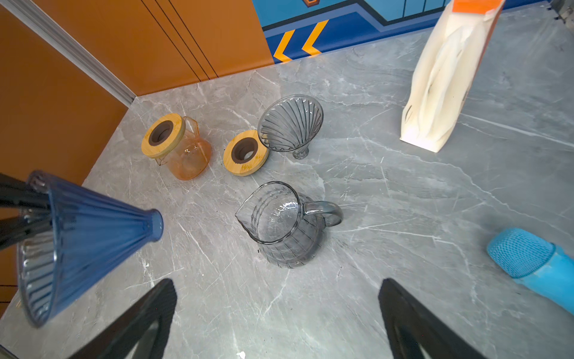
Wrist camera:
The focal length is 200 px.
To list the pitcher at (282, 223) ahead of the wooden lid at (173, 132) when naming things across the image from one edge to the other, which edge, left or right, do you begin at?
right
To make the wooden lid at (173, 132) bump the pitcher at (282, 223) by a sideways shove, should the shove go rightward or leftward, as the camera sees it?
rightward
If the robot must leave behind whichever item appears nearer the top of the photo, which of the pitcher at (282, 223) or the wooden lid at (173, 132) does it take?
the pitcher
